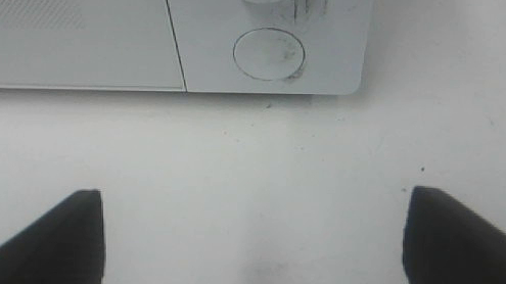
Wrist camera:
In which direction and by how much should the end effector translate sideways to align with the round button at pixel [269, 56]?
Right 11 mm.
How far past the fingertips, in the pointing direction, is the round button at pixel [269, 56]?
142 mm.
